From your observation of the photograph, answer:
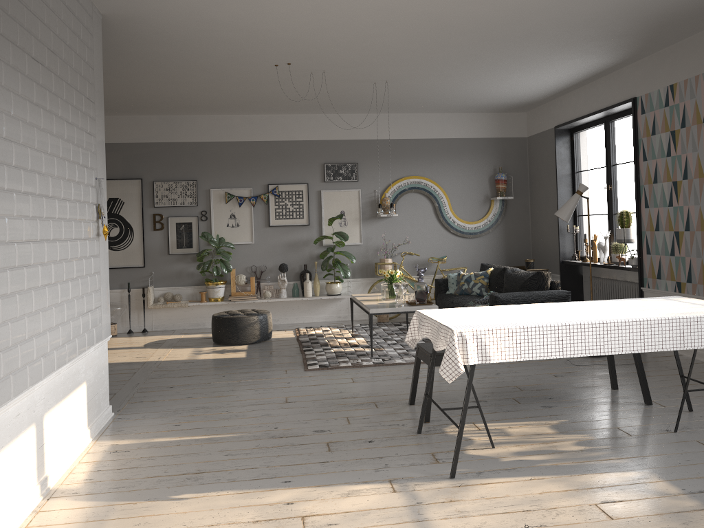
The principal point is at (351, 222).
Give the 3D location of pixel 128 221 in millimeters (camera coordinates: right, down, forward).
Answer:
(-3094, -19, 8410)

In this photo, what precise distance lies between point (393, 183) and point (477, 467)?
5.90 meters

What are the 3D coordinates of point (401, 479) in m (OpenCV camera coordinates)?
(0.26, 1.35, 3.20)

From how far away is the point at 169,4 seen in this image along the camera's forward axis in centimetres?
442

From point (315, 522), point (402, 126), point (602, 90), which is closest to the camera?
point (315, 522)

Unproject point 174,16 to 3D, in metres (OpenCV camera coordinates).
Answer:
(-1.36, -1.58, 4.66)

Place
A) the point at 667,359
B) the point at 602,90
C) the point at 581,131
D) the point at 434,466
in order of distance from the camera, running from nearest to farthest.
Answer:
the point at 434,466, the point at 667,359, the point at 602,90, the point at 581,131

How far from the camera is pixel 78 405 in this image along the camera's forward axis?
3.79 m

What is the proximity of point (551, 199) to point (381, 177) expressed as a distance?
95.1 inches

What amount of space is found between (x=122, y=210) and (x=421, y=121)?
14.6ft

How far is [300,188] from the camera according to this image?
8736 mm

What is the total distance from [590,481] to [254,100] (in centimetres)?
597

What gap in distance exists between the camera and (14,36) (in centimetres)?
294

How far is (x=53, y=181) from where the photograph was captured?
3.42 metres

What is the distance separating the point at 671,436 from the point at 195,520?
281cm

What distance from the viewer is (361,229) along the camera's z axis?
8.84 meters

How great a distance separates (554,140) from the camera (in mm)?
8368

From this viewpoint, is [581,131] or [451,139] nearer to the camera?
[581,131]

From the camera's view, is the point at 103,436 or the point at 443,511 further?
the point at 103,436

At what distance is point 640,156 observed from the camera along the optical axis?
6.46m

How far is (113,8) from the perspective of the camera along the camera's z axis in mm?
4458

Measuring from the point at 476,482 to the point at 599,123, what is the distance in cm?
569

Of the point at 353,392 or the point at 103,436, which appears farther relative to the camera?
the point at 353,392
